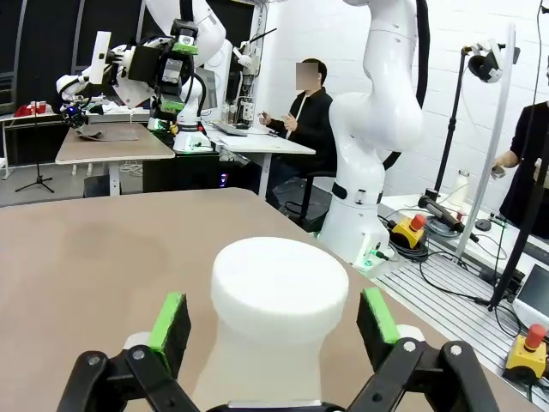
Compute the depth of the white cap in camera coordinates. -> 10.2 cm
Tell me if the white cap is wider than 3.4 cm. Yes or no? -> yes
